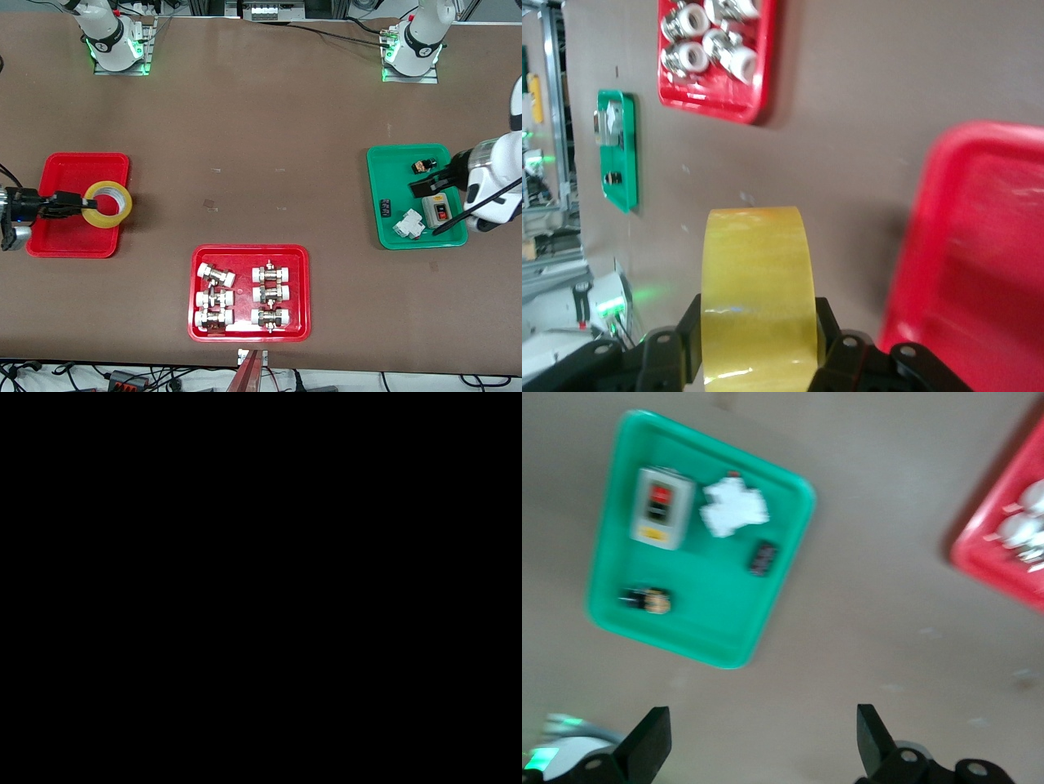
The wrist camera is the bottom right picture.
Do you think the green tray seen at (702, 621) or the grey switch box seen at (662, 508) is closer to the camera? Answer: The grey switch box
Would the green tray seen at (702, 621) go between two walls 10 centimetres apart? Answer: No
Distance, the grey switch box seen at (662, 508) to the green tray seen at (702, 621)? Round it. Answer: Approx. 20 centimetres
